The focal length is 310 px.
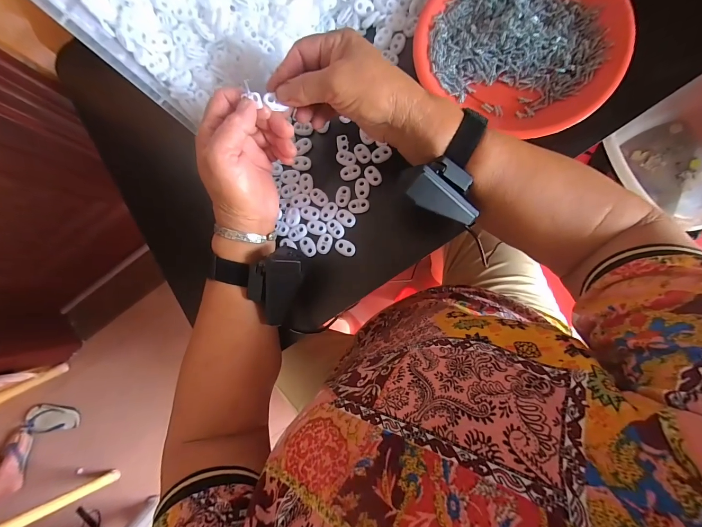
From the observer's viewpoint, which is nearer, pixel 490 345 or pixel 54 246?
pixel 490 345

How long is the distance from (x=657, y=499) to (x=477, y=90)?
1.112 feet

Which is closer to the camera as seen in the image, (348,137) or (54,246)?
(348,137)

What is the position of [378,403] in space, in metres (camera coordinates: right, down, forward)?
(0.020, 0.103, 0.226)

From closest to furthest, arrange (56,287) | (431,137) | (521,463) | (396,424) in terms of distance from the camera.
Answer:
1. (521,463)
2. (396,424)
3. (431,137)
4. (56,287)

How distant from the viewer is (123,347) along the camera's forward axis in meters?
1.29

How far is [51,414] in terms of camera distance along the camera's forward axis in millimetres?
1216

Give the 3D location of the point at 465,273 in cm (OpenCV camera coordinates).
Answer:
(20.5, 1.9, 54.9)

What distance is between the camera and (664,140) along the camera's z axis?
497 mm

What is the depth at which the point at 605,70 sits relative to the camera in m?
0.29

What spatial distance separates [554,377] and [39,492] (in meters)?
1.84

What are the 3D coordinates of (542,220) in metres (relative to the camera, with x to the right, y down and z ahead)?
(0.158, -0.036, 0.253)

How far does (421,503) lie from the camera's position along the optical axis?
0.17 meters

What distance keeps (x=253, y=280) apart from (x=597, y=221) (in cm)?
28.4

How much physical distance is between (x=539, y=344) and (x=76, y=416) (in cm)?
169.1

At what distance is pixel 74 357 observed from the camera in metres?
1.25

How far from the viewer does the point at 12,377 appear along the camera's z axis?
1.01 metres

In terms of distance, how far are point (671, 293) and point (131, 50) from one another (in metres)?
0.48

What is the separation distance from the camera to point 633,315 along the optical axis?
195 mm

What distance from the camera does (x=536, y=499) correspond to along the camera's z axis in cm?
14.3

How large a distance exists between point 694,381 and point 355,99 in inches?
10.36

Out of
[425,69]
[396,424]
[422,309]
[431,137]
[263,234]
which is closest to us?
[396,424]
